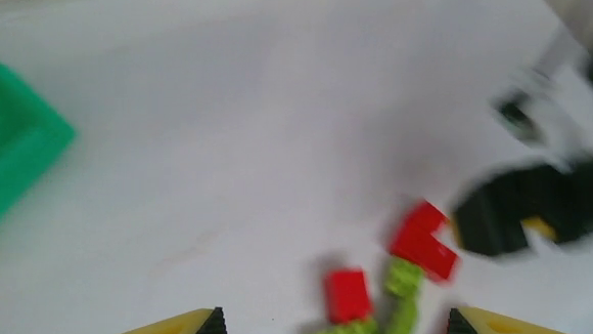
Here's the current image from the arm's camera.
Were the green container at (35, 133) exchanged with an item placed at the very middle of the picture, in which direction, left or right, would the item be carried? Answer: left
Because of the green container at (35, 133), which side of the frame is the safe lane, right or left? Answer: right
